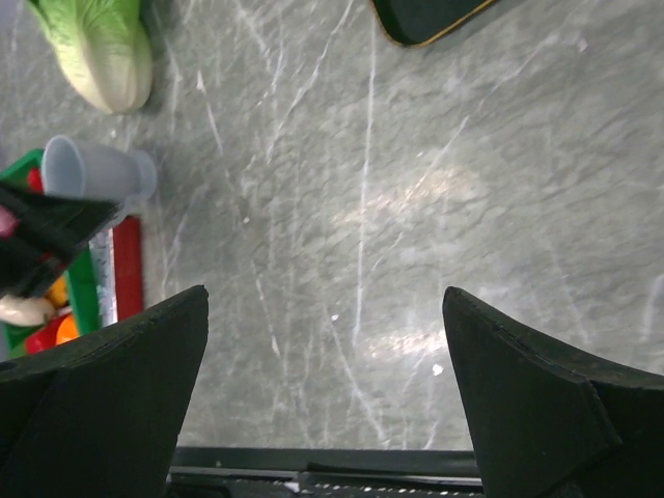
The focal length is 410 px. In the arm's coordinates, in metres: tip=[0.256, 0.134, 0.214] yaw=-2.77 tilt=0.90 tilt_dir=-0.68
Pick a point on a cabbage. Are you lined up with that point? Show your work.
Cabbage: pixel (98, 36)
Going straight down, the gripper lands at: (474, 241)
Offset right in the image ≈ -0.367 m
Offset up in the image ≈ 0.200 m
Image right, in the arm's axes = (cos(yaw), sin(yaw)) = (cos(-2.77), sin(-2.77)) = (-0.932, -0.363)
Image up, in the arm's axes = (-sin(yaw), cos(yaw)) = (0.363, -0.932)
Move = offset right × image right + offset up × image up = -0.367 × (-0.932, -0.363) + 0.200 × (0.363, -0.932) = (0.415, -0.053) m
New position = tip + move = (0.256, 0.134) + (0.415, -0.053) = (0.671, 0.081) m
Length of the move = √(0.415² + (-0.053)²) = 0.418 m
Lined up (within 0.02 m)? 0.418 ≥ 0.02, so no
